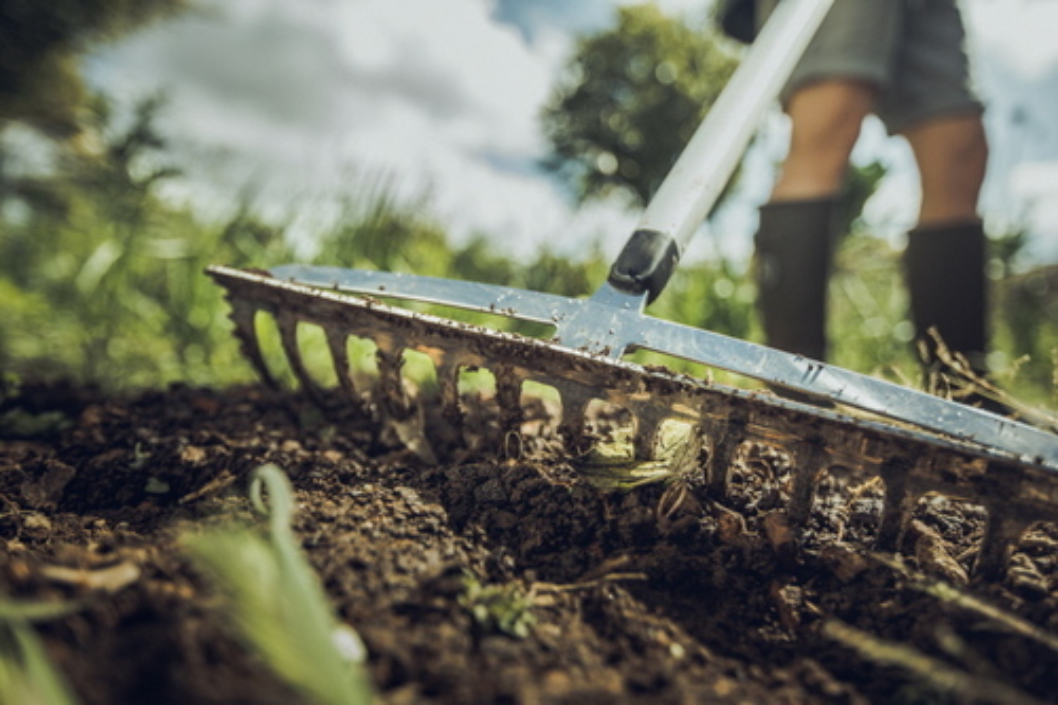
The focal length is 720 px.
The range from the camera to the black plastic rake ferrule near (644, 263) is 420 mm.
Comparing the small seedling near (498, 606) with the spot at pixel (650, 511), the nearer to the camera is the small seedling near (498, 606).
From where the picture was taken, the spot at pixel (409, 420) is about 437 mm away.
The scene depth at the spot at pixel (993, 494) is 306 mm.
